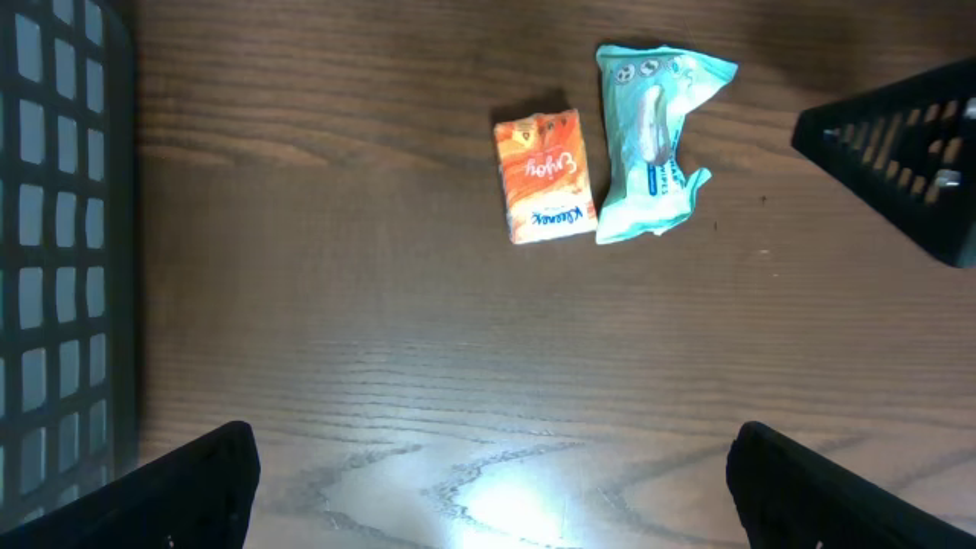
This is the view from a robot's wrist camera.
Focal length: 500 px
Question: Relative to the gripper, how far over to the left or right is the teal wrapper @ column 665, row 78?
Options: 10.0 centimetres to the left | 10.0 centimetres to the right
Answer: 10.0 centimetres to the right

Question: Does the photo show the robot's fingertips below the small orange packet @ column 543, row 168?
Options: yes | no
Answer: yes

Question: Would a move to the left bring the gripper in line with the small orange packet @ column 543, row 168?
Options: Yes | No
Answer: No

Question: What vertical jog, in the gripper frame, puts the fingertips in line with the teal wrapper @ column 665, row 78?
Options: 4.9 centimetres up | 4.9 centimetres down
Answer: 4.9 centimetres up

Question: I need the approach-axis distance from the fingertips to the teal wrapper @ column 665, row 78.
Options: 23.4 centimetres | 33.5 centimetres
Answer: 23.4 centimetres

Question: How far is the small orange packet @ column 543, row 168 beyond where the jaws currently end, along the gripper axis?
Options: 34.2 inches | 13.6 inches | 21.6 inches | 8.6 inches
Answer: 8.6 inches

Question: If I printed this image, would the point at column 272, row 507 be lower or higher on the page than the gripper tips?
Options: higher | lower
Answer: lower

